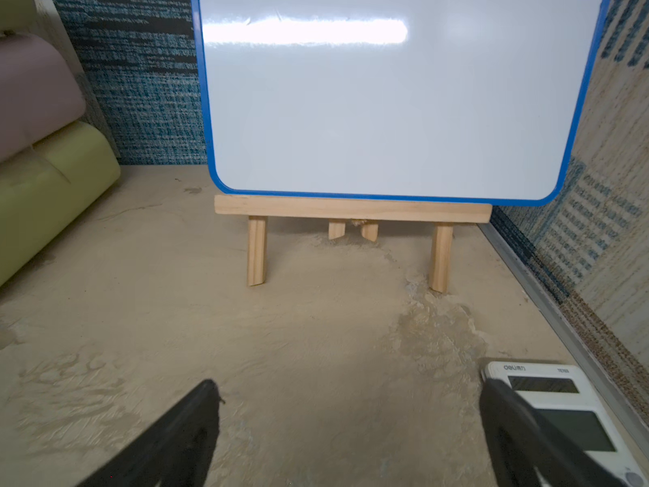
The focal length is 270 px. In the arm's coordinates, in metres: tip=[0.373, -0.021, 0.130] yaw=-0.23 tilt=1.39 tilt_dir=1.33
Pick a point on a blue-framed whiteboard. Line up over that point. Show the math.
Blue-framed whiteboard: at (389, 105)
Where the gripper would land: below the image
Error right in the image ≈ 0.024 m
Error up in the image ≈ 0.184 m
Image right, in the arm's axes = (cos(yaw), sin(yaw)) = (cos(-0.23), sin(-0.23)) = (0.974, -0.228)
Image up, in the arm's axes = (-sin(yaw), cos(yaw)) = (0.228, 0.974)
Move = error right · image right + error up · image up = 0.024 · (0.974, -0.228) + 0.184 · (0.228, 0.974) = (0.065, 0.174) m
New position = tip + move = (0.373, -0.021) + (0.065, 0.174) = (0.438, 0.153) m
Distance to move = √(0.065² + 0.174²) = 0.186 m
Lined up already (within 0.02 m)? 0.186 ≥ 0.02, so no
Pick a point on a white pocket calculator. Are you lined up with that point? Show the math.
White pocket calculator: at (565, 417)
Where the gripper would land: below the image
Error right in the image ≈ 0.157 m
Error up in the image ≈ 0.040 m
Image right, in the arm's axes = (cos(yaw), sin(yaw)) = (cos(-0.23), sin(-0.23)) = (0.974, -0.228)
Image up, in the arm's axes = (-sin(yaw), cos(yaw)) = (0.228, 0.974)
Move = error right · image right + error up · image up = 0.157 · (0.974, -0.228) + 0.040 · (0.228, 0.974) = (0.162, 0.003) m
New position = tip + move = (0.373, -0.021) + (0.162, 0.003) = (0.535, -0.018) m
Distance to move = √(0.162² + 0.003²) = 0.162 m
Lined up (within 0.02 m)? 0.162 ≥ 0.02, so no
